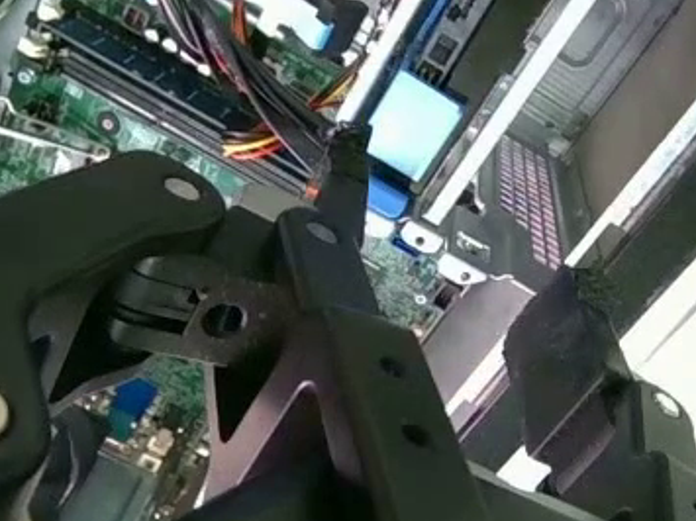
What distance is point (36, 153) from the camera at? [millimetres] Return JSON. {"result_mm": 405}
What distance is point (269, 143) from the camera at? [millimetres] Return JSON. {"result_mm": 318}
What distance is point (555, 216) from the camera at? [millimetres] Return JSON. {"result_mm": 306}
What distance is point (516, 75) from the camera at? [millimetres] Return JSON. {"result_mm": 217}
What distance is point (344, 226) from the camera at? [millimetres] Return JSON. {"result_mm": 118}
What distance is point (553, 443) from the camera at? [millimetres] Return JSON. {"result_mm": 120}
